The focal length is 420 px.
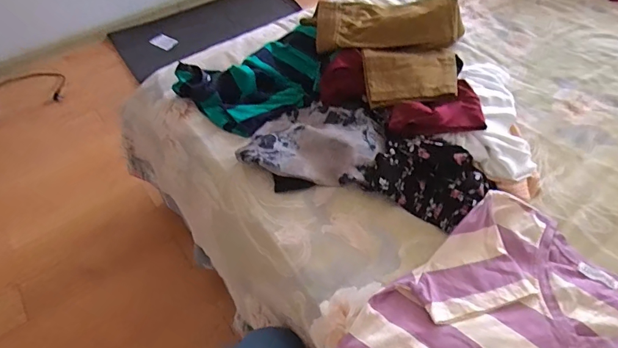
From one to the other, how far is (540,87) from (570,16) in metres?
0.295

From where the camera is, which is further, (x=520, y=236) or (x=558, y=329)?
(x=520, y=236)

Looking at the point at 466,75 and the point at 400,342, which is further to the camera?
the point at 466,75

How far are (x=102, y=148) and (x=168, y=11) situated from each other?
100.4 centimetres

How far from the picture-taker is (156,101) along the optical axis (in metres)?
0.939

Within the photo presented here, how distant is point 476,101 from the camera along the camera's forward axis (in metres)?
0.731

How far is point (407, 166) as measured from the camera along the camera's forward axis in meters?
0.694

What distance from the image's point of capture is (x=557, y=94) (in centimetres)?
85.1

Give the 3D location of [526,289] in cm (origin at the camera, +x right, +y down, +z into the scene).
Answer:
(29.3, 15.6, 57.1)

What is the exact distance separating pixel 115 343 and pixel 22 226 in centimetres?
54.0

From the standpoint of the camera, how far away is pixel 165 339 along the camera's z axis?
110.4 centimetres

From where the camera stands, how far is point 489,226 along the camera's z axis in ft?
2.029

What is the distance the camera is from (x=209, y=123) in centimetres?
85.9

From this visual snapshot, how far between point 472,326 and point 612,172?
0.394 metres

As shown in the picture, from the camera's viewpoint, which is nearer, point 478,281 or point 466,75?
point 478,281

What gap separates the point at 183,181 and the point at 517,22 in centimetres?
88.5

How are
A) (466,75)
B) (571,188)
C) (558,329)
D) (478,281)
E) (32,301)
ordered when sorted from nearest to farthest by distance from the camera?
(558,329)
(478,281)
(571,188)
(466,75)
(32,301)

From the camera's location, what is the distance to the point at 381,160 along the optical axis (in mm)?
690

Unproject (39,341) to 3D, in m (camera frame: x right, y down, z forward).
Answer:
(-0.698, 0.435, 1.102)

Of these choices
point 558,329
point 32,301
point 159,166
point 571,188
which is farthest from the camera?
point 32,301

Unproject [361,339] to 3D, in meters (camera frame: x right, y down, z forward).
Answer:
(0.068, 0.215, 0.551)

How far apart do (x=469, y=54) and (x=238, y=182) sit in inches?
23.52

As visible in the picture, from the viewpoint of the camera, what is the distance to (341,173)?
28.22 inches
